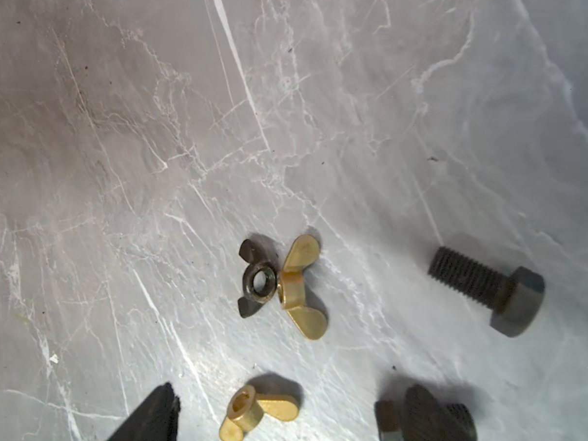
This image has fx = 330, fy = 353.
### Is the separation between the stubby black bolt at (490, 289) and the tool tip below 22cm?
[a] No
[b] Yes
b

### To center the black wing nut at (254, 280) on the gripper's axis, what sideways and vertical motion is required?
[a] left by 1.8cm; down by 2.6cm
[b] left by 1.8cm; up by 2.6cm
a

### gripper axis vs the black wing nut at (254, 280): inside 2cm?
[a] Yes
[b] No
b

